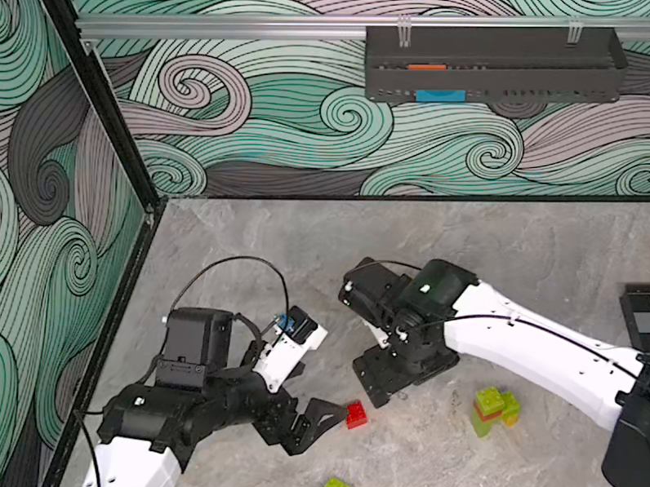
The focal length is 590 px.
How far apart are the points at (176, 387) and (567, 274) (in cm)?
75.7
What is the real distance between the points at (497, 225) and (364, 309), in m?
0.582
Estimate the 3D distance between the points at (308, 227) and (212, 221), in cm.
19.3
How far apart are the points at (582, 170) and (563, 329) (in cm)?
74.8
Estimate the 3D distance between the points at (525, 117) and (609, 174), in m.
0.242
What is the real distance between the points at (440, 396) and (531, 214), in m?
0.453
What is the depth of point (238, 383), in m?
0.647
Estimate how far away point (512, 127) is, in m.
1.160
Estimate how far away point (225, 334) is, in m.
0.625
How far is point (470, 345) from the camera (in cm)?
58.5
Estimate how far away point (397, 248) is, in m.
1.145
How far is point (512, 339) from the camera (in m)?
0.552
